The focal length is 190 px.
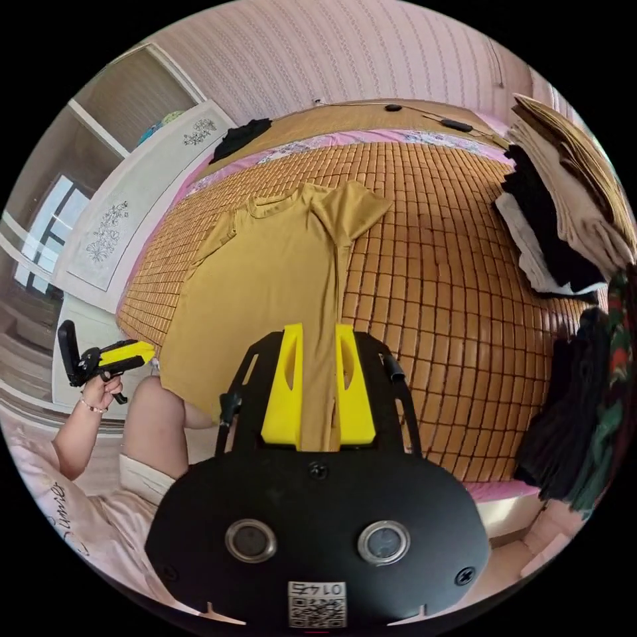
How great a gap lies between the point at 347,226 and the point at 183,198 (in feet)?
4.077

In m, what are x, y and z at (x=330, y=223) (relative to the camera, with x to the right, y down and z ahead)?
(0.030, -0.218, 0.367)

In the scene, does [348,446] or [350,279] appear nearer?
[348,446]

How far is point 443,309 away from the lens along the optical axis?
0.821 ft

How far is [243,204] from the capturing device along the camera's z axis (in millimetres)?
506

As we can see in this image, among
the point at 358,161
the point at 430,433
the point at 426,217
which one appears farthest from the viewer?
the point at 358,161

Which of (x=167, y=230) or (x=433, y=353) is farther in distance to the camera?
(x=167, y=230)

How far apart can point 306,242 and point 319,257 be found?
58 mm

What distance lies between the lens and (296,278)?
1.153ft

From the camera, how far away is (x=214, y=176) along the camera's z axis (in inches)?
31.18

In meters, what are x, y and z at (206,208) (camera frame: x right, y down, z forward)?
(-0.469, -0.497, 0.624)

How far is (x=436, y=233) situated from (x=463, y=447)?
0.364m

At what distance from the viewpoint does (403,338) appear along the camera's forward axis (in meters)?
0.257

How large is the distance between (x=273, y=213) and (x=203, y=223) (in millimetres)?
352

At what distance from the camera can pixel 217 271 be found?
0.439 metres

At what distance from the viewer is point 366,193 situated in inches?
14.56

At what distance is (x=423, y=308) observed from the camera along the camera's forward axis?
0.261 m

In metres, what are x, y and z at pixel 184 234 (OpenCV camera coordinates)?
(-0.561, -0.384, 0.618)

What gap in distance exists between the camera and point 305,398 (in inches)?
10.82

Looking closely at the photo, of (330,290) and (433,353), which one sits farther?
(330,290)

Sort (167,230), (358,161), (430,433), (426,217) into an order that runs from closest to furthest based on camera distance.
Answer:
(430,433), (426,217), (358,161), (167,230)

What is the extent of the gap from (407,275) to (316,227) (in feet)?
0.730

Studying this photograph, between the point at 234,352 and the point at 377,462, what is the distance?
35.3cm
